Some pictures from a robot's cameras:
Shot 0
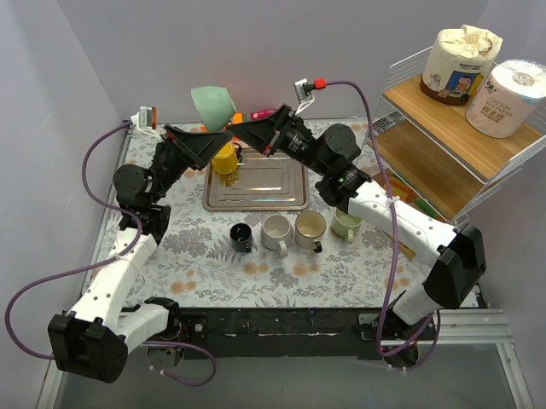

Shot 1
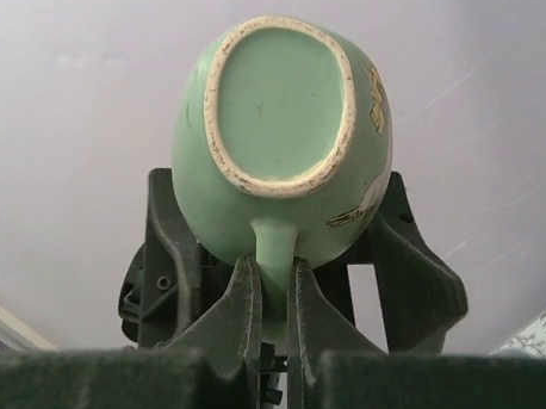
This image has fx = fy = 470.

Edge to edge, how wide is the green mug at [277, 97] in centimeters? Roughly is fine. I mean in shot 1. 7 centimeters
